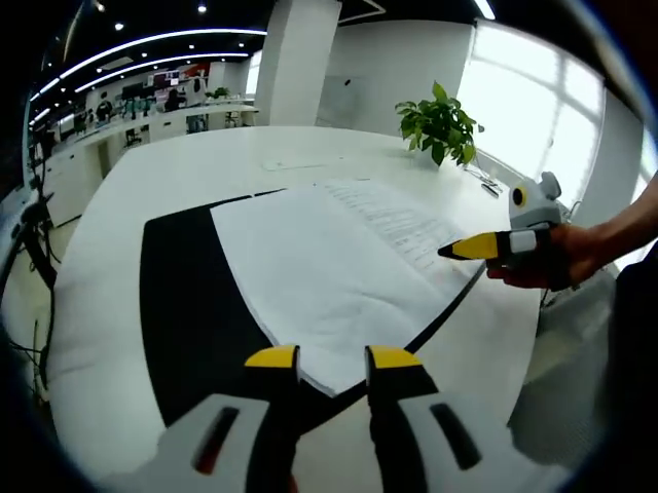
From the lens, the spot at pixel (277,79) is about 1.99 m away.
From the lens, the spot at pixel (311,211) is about 0.32 m away.
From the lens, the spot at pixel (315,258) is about 0.24 m away.
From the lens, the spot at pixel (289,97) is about 2.26 m away.
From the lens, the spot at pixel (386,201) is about 0.39 m away.
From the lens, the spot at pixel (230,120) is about 3.91 m away.
